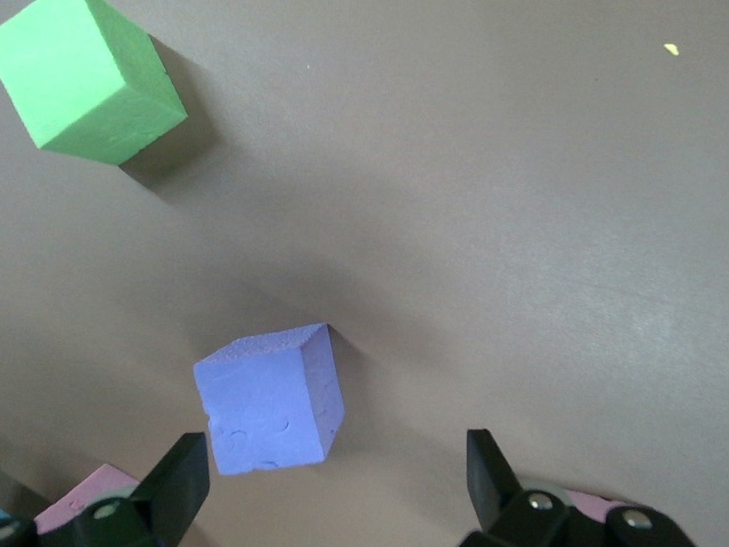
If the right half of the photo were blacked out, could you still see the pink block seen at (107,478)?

yes

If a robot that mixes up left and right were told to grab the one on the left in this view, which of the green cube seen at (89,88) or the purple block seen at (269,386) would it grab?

the purple block

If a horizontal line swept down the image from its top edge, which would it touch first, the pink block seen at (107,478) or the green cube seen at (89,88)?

the green cube

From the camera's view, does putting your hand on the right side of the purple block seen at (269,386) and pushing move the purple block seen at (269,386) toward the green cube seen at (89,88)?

yes

